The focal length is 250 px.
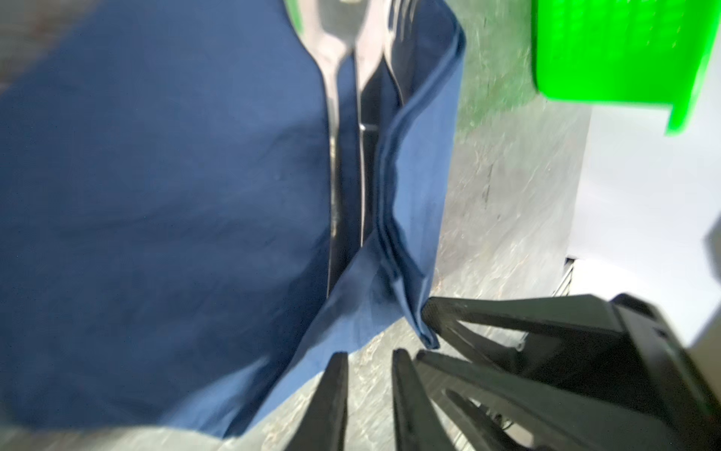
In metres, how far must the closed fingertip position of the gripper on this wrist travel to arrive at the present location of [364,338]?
0.042

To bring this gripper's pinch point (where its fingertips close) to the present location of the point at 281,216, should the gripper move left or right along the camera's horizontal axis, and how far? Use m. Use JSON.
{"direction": "left", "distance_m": 0.031}

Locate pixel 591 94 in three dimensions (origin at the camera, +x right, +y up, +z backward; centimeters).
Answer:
(17.9, 9.3, -20.0)

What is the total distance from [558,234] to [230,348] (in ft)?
1.583

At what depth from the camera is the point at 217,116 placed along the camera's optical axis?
7.7cm

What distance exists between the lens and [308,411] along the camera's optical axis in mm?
66

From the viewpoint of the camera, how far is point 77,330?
0.067 metres

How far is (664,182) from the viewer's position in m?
0.406

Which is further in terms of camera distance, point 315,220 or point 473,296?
point 473,296

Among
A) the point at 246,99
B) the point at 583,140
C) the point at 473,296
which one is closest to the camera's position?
the point at 246,99

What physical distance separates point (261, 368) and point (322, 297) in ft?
0.115

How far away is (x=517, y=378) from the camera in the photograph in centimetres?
9.2

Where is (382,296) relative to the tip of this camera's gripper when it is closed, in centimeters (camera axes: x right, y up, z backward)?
(1.0, 1.4, -3.8)

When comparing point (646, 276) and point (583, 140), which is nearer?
point (583, 140)

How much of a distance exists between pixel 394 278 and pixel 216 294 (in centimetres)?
7.4

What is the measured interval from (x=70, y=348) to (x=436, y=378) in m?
0.115

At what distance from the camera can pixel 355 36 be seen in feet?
0.335

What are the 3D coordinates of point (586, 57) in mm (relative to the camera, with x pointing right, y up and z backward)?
(167, 115, -190)

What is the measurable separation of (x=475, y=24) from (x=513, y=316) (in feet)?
0.531

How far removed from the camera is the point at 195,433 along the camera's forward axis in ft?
0.304

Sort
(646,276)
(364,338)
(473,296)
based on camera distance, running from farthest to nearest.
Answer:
(646,276), (473,296), (364,338)

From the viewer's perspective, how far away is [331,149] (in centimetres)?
10.5

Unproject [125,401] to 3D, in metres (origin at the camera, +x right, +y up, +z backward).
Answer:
(-0.072, -0.051, -0.076)

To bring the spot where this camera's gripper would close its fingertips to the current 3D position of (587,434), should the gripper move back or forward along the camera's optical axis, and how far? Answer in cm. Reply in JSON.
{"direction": "back", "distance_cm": 1.8}

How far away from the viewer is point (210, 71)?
0.074 metres

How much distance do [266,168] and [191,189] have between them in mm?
23

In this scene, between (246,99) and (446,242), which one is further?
(446,242)
